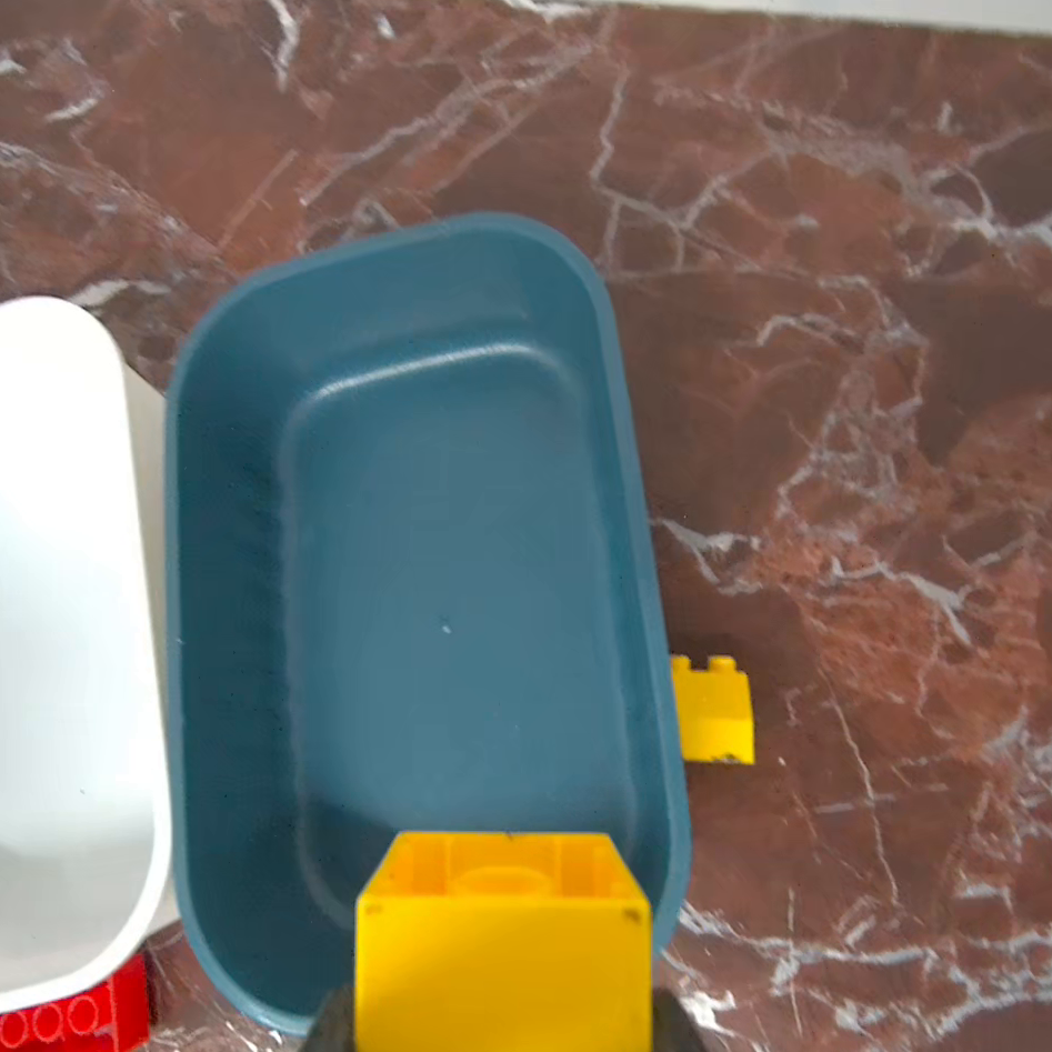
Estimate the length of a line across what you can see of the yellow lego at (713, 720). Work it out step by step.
Physical size ~ 3.5 cm
Edge pixels: (709, 659), (717, 761)
Apparent size = sqrt((717 - 709)**2 + (761 - 659)**2) = 102 px
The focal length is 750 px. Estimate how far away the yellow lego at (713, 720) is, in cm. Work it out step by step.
Distance = focal length * physical size / apparent size = 750 * 3.5 / 102 = 25.7 cm
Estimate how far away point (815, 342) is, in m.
0.294
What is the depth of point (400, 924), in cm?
8.4
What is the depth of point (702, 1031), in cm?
26.2
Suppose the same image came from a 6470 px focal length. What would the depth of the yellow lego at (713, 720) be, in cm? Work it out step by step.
Distance = focal length * physical size / apparent size = 6470 * 3.5 / 102 = 222.0 cm
